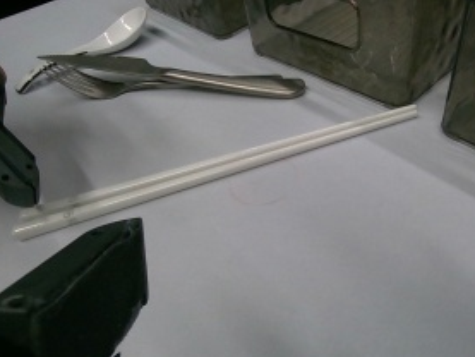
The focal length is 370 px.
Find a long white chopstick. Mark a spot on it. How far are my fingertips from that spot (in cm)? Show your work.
Where the fingertips would meet: at (315, 224), depth ≈ 11.2 cm
Long white chopstick: at (55, 215), depth ≈ 22.1 cm
Ahead = object depth - fingertip depth = 22.1 - 11.2 = 10.9 cm
Right of the fingertips ≈ -14.6 cm
Down from the fingertips ≈ 0.1 cm
Total distance = √(ahead² + right² + down²) = √(10.9² + (-14.6)² + 0.1²) = 18.2 cm
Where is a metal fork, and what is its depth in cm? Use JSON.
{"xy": [93, 86], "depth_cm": 30.2}
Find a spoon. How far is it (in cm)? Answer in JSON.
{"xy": [124, 31], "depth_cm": 36.1}
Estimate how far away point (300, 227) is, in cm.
18.9
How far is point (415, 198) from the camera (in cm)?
19.1
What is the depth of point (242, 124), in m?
0.25
